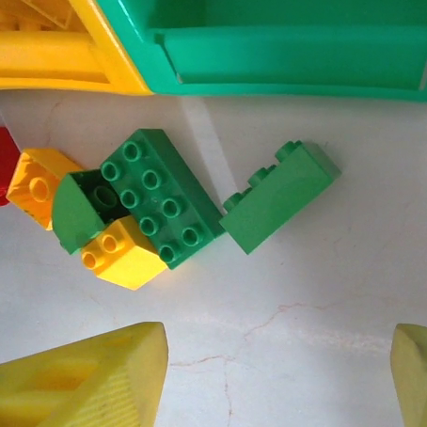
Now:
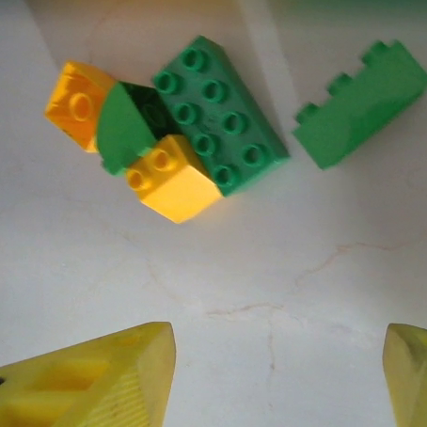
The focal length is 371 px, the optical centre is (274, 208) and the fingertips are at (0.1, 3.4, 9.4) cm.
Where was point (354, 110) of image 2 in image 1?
[271, 202]
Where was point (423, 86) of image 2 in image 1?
[330, 178]
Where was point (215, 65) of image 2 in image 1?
[154, 155]
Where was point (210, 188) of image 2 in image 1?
[158, 262]
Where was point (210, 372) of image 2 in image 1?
[176, 418]
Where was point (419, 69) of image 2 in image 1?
[327, 163]
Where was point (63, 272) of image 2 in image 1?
[38, 328]
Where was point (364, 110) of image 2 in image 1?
[279, 201]
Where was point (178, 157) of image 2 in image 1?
[125, 239]
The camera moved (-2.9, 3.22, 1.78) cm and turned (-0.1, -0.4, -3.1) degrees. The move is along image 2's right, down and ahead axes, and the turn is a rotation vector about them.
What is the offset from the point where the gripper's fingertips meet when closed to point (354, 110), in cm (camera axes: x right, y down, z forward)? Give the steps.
Same point in image 1: (271, 202)
Lens distortion: small
Without the rotation = (271, 202) rotated by (0.1, 0.4, 3.1) degrees = (274, 201)
Shift in y = 201 − 110 = 91 px
Pixels from centre = 201 − 208 = -7 px
Depth = (focal length × move down − pixels from centre × move ahead) / shift = (371 × 3.22 − (-7) × 1.78) / 91 = (1194.62 − (-12.46)) / 91 = 1207.08 / 91 = 13.3 cm
Right of the camera = (x − centre x) × depth / focal length = (354 − 274) × 13.3 / 371 = 2.9 cm
Down from the camera = (y − centre y) × depth / focal length = (110 − 208) × 13.3 / 371 = -3.5 cm
From the fingertips = (right, down, depth) − fingertips = (2.9, -3.5, 13.3) − (0.1, 3.4, 9.4) = (2.8, -6.9, 3.9) cm
If I closed now, would that point be between the fingertips? no
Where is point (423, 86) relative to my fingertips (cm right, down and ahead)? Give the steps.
Same point in image 1: (330, 178)
Lens distortion: small
Without the rotation = (330, 178) rotated by (0.1, 0.4, 3.1) degrees = (334, 180)
Shift in y = 180 − 86 = 94 px
Pixels from centre = 180 − 208 = -28 px
Depth = (focal length × move down − pixels from centre × move ahead) / shift = (371 × 3.22 − (-28) × 1.78) / 94 = (1194.62 − (-49.84)) / 94 = 1244.46 / 94 = 13.2 cm
Right of the camera = (x − centre x) × depth / focal length = (423 − 274) × 13.2 / 371 = 5.3 cm
Down from the camera = (y − centre y) × depth / focal length = (86 − 208) × 13.2 / 371 = -4.3 cm
From the fingertips = (right, down, depth) − fingertips = (5.3, -4.3, 13.2) − (0.1, 3.4, 9.4) = (5.2, -7.7, 3.8) cm
If I closed now, would that point be between the fingertips? no
